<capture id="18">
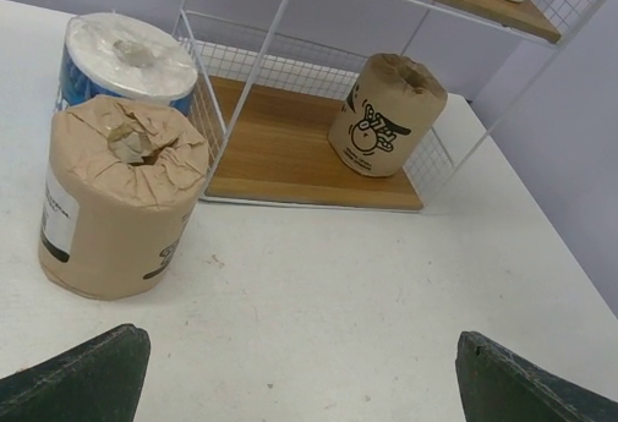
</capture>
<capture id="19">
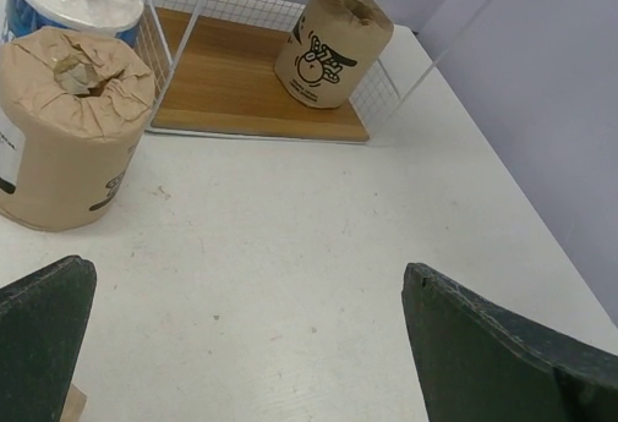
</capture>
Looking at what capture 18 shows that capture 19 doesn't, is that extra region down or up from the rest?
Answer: up
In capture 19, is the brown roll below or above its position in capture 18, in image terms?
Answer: above
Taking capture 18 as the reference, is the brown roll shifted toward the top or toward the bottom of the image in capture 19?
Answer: toward the top
